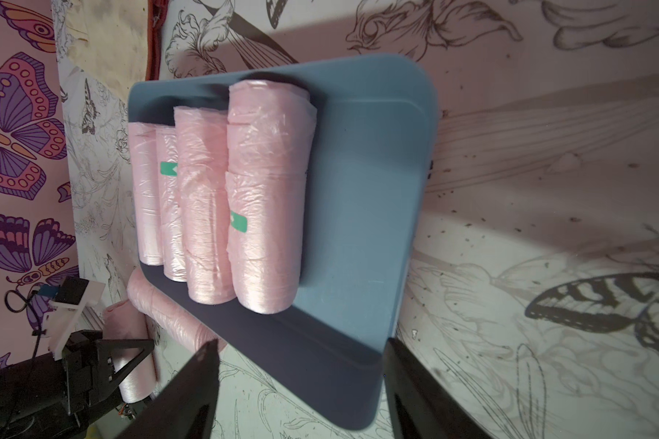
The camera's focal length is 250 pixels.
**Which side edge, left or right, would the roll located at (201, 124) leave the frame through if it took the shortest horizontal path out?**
left

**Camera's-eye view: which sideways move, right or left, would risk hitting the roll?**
left

